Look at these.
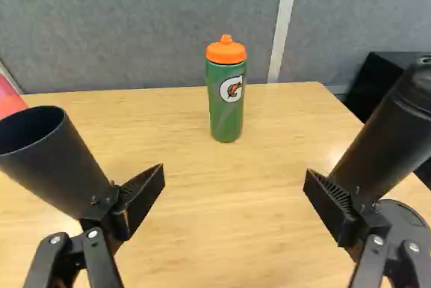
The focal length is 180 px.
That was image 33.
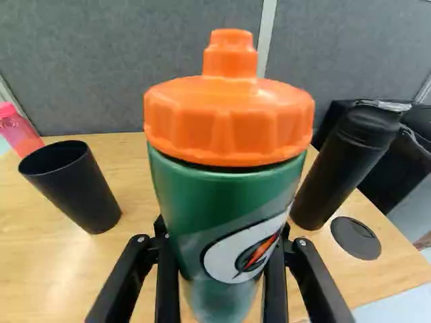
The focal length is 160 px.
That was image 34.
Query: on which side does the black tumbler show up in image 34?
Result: left
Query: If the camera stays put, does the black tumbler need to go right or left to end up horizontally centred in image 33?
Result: left
